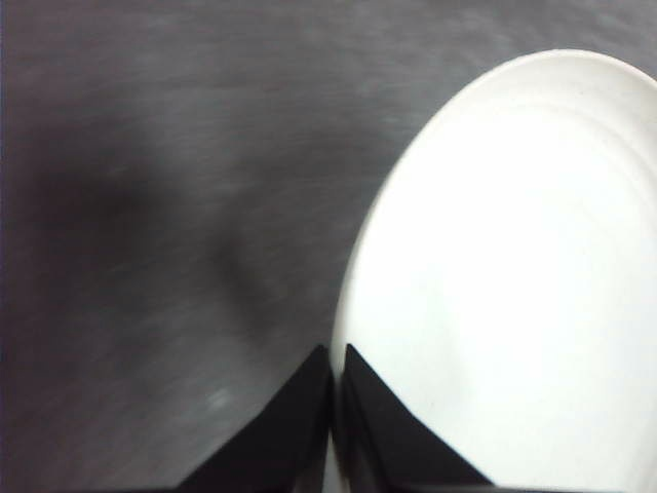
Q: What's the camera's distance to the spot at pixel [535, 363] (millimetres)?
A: 159 mm from the camera.
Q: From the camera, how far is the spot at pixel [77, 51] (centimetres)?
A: Estimated at 31.0 cm.
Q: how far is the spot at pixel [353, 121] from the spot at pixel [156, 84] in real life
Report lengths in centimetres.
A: Around 15.2 cm, point to point.
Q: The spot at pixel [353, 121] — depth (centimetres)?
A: 38.7 cm from the camera.
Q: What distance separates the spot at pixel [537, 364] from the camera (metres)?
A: Around 0.160 m.
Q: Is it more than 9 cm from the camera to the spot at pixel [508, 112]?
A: Yes.
